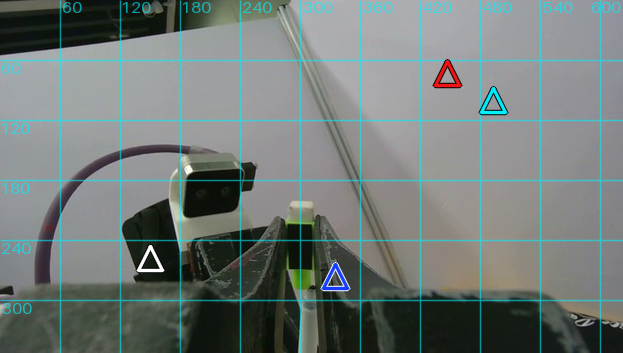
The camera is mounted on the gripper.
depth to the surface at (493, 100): 56.1 centimeters
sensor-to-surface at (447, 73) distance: 61.8 centimeters
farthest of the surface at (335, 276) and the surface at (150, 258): the surface at (150, 258)
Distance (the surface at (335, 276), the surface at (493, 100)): 59.9 centimeters
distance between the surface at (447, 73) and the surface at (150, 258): 59.8 centimeters
